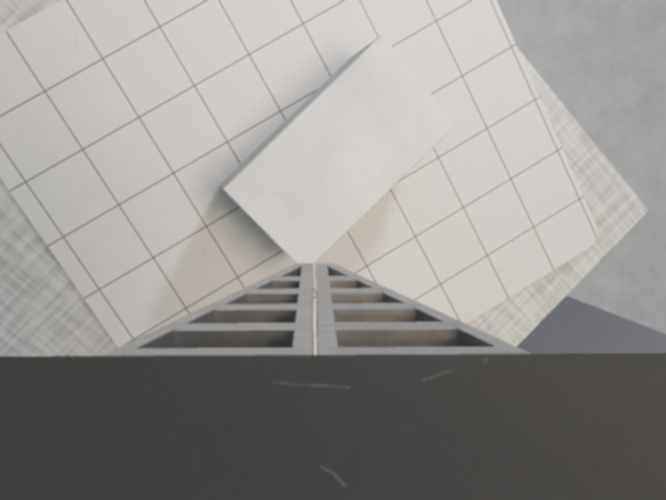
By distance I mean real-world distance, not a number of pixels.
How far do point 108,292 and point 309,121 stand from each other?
20.7 cm

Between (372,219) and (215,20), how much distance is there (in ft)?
0.634

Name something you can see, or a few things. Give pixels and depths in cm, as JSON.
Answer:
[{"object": "box", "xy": [339, 152], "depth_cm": 37.2}]

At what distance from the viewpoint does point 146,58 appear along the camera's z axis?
0.415m

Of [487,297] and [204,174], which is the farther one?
[487,297]

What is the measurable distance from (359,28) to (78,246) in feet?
0.891

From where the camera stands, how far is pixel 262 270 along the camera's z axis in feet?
1.503

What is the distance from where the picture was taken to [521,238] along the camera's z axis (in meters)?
0.501

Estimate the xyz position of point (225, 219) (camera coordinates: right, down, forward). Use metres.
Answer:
(-0.084, -0.024, 0.445)

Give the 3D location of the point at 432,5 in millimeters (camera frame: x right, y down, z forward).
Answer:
(77, -191, 453)

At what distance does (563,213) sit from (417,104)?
0.202 metres

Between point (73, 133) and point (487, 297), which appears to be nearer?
point (73, 133)

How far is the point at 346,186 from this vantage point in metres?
0.377

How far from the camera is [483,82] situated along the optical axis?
0.472 meters

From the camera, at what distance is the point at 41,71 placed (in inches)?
15.82

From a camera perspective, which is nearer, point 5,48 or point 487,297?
point 5,48

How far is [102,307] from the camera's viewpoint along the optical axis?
43.6 cm

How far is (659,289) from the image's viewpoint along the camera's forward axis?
1496 mm
